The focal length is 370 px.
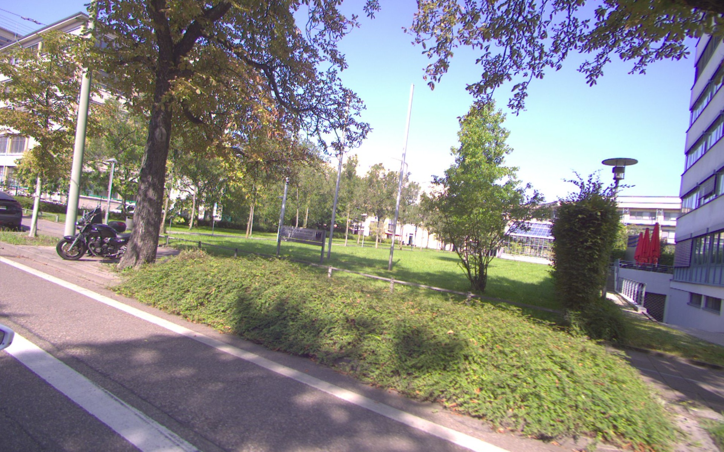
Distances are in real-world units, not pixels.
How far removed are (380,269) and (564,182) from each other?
9.07 meters

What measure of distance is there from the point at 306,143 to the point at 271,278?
277 inches

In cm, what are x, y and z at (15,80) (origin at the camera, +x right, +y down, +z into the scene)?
(-1049, -453, 1122)

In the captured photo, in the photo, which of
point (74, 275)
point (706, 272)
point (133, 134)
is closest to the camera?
point (74, 275)

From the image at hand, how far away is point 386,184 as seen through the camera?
4270 centimetres

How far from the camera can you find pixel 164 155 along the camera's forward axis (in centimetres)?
891

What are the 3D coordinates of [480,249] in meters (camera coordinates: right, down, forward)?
(3.78, 0.43, 12.06)

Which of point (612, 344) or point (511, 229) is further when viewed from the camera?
point (511, 229)

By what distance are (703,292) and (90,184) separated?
3917cm

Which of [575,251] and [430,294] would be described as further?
[430,294]

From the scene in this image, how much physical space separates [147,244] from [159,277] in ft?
7.42

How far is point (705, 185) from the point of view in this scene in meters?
21.3

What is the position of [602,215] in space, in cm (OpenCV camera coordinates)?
(530, -44, 826)

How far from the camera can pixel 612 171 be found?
1086 centimetres

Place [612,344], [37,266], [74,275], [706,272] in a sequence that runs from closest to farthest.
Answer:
1. [612,344]
2. [74,275]
3. [37,266]
4. [706,272]

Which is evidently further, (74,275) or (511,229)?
(511,229)

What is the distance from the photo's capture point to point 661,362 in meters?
6.50

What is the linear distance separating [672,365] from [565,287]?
2411 millimetres

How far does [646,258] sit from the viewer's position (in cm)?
3321

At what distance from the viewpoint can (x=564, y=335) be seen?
770 centimetres

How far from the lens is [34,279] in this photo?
284 inches

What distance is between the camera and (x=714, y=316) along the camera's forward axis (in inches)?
692

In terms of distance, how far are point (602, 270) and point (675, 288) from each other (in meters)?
22.9
